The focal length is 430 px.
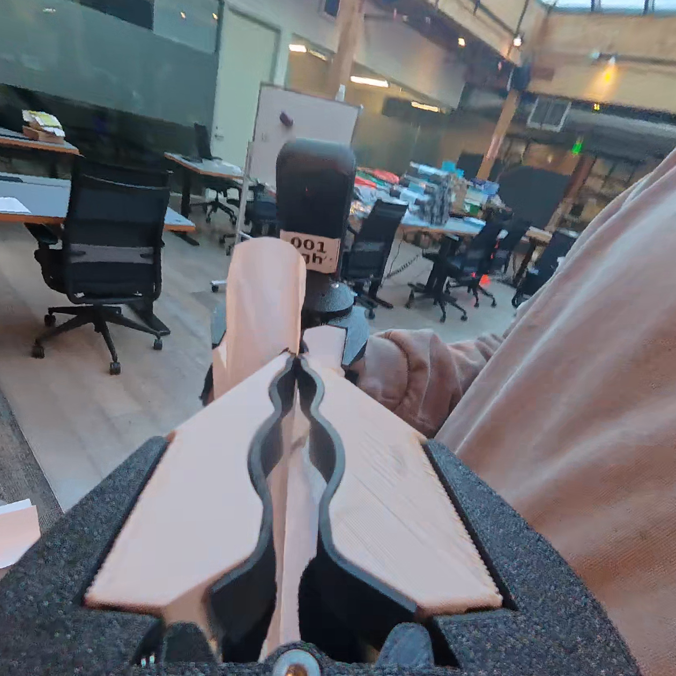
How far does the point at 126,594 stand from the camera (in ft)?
0.188

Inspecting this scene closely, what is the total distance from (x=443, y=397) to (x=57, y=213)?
219.5 centimetres

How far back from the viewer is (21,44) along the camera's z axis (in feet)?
15.575

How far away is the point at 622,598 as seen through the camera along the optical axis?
0.154 m

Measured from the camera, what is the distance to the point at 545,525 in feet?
0.648

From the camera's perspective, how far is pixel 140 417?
192.7 centimetres

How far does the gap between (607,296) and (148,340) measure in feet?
8.890

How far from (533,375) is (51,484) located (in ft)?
5.751

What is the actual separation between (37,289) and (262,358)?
333.7 centimetres

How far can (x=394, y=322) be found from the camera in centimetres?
413.0

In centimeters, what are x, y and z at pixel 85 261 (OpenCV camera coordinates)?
(-119.9, -34.2, 202.7)

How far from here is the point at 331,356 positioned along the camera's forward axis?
236mm

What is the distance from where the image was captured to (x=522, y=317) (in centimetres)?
31.6

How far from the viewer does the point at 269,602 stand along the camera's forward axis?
7.1cm

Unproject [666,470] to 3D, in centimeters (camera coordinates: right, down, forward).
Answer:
(12.8, 5.4, 17.5)

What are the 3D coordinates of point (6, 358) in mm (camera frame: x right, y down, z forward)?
(-1675, 115, 2056)
